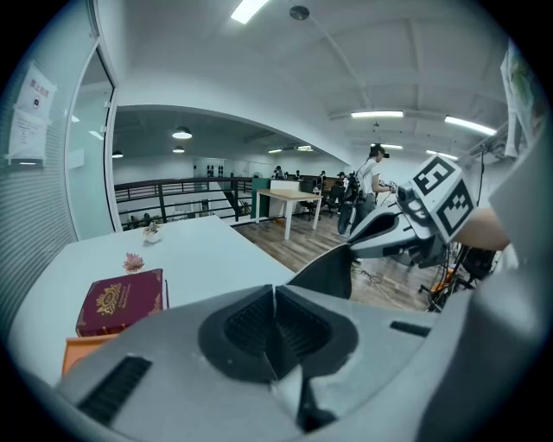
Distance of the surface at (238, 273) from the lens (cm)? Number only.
36.0
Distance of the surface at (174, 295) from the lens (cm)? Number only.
24.7
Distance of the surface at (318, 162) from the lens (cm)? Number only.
541.2
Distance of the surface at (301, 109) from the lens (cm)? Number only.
276.6
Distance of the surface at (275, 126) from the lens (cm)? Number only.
250.4
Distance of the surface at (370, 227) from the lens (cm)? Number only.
18.9
